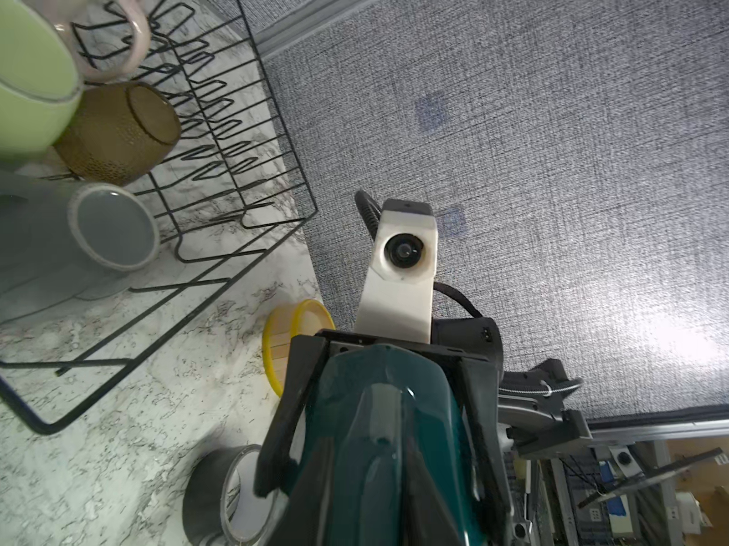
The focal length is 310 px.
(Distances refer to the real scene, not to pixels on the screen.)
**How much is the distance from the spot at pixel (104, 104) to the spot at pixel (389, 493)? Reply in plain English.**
The vector from the spot at pixel (104, 104) to the spot at pixel (389, 493) has a length of 32.2 centimetres.

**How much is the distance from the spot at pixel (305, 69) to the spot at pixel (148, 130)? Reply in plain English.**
The vector from the spot at pixel (305, 69) to the spot at pixel (148, 130) has a length of 60.0 centimetres.

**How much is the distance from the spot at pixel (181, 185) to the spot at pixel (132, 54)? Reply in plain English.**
The vector from the spot at pixel (181, 185) to the spot at pixel (132, 54) has a length of 17.5 centimetres.

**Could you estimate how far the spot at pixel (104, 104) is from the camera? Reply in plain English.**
The estimated depth of the spot at pixel (104, 104) from the camera is 24.2 centimetres.

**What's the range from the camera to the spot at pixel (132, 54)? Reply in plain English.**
Looking through the camera, the spot at pixel (132, 54) is about 25.6 centimetres away.

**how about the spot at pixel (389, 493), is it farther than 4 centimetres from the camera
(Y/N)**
Y

